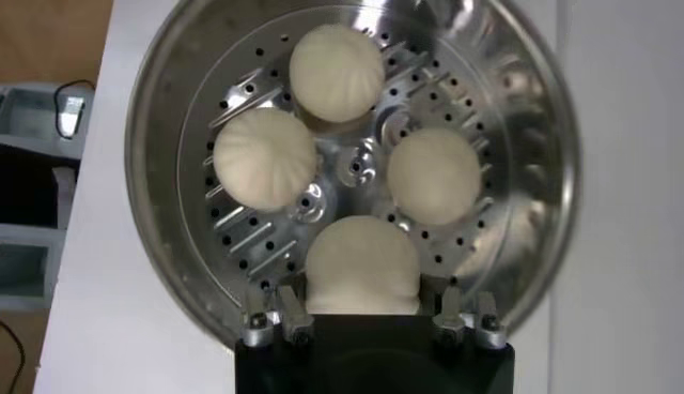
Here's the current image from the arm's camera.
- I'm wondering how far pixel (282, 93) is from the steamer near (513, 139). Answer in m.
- About 0.189 m, straight-line.
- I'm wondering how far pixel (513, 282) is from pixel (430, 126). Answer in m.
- About 0.135 m, straight-line.
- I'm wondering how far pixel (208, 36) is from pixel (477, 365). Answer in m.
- About 0.256 m, straight-line.
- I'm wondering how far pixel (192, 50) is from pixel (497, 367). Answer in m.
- About 0.254 m, straight-line.
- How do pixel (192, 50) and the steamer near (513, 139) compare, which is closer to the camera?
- Pixel (192, 50) is nearer the lens.
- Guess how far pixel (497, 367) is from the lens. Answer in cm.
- It's roughly 13.7 cm from the lens.
